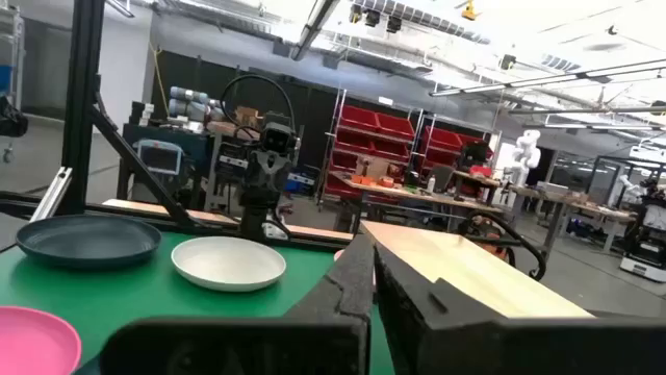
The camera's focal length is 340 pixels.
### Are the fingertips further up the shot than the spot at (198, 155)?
no

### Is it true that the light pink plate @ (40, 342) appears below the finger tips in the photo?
yes

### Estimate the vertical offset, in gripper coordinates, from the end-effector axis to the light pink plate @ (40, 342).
down 19.8 cm

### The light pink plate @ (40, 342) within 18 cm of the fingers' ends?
no

